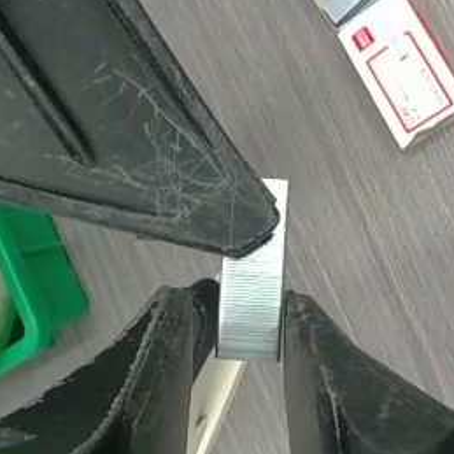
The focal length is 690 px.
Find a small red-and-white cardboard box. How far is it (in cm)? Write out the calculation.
Position in the image: (391, 46)
Opposite edges: (341, 42), (410, 0)
Apparent size = sqrt((410 - 341)^2 + (42 - 0)^2) = 81 px
True size ≈ 3.9 cm
Depth = focal length * true size / apparent size = 690 * 3.9 / 81 = 33.2 cm
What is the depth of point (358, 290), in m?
0.373
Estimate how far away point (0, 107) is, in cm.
12.6
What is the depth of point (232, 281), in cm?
13.4
